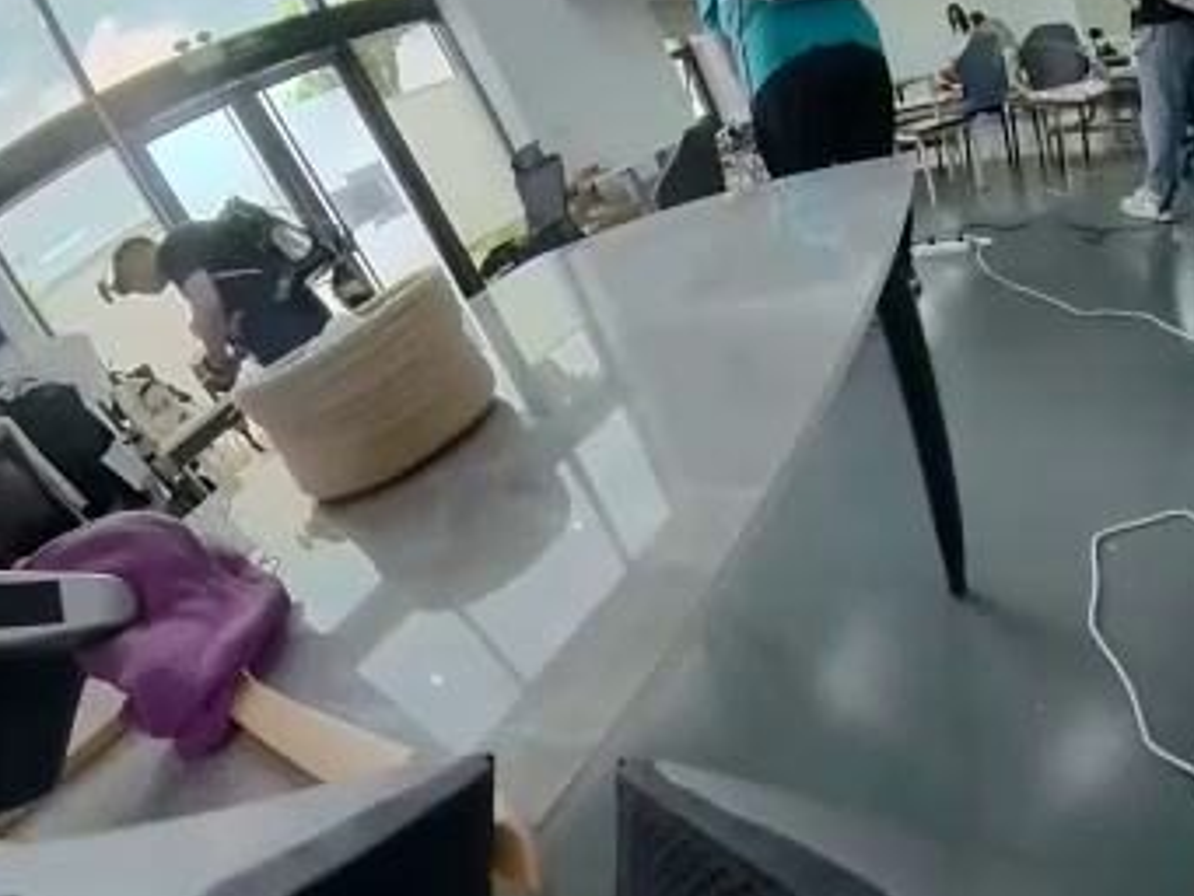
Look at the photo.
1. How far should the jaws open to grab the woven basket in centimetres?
8.7
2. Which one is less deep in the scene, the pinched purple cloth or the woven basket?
pinched purple cloth
